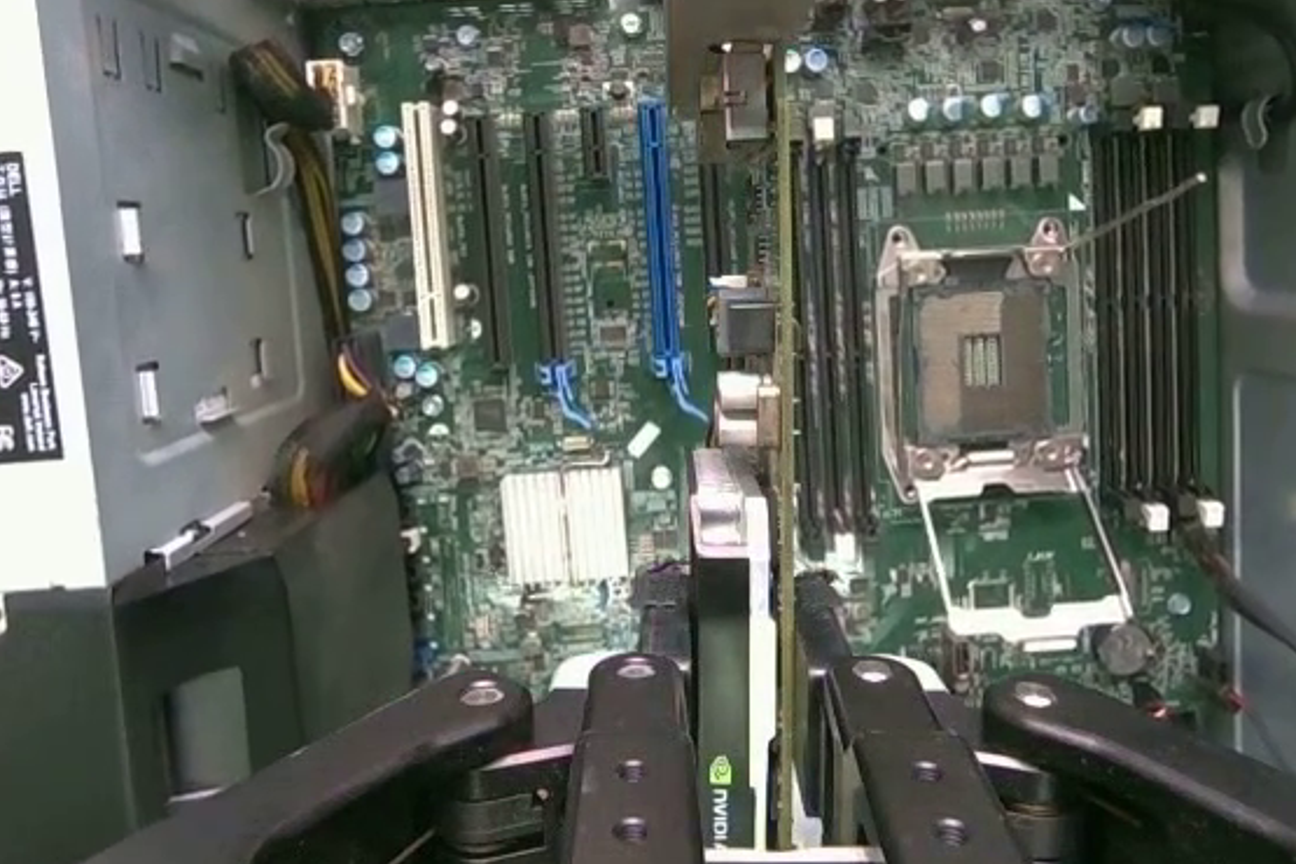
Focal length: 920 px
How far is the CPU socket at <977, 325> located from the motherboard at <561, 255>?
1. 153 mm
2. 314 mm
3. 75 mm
1. 153 mm
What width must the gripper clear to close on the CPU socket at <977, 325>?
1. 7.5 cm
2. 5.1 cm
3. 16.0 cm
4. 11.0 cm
1. 7.5 cm
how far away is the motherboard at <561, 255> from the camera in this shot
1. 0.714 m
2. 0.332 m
2. 0.332 m
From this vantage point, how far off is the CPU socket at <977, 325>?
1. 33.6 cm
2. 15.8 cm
1. 33.6 cm
